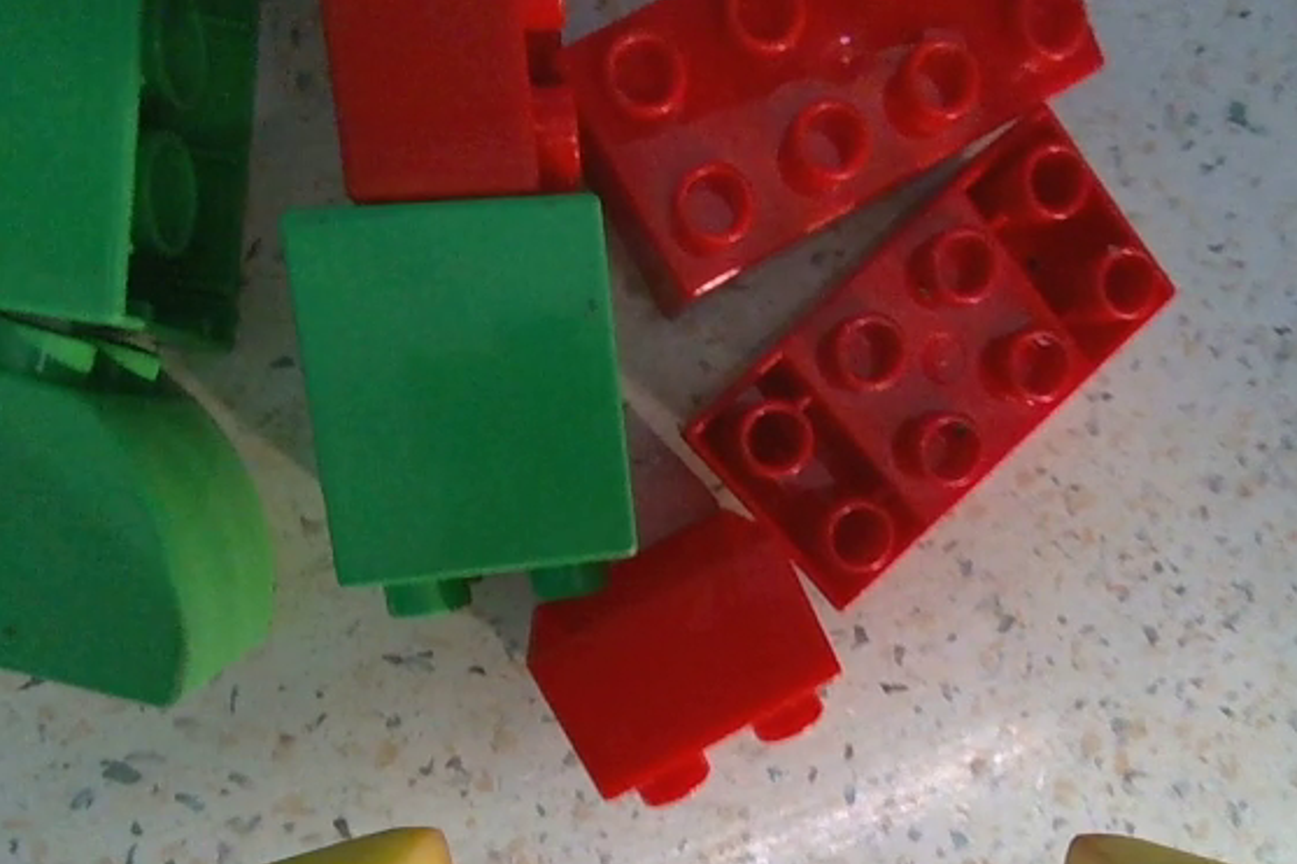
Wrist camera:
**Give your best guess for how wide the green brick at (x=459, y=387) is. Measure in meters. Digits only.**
0.031

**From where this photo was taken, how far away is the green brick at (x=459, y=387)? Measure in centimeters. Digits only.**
9.3

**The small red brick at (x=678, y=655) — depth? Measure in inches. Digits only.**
4.0

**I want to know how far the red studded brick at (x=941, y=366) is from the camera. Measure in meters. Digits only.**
0.115

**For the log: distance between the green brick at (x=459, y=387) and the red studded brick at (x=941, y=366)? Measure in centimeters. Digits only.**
5.9

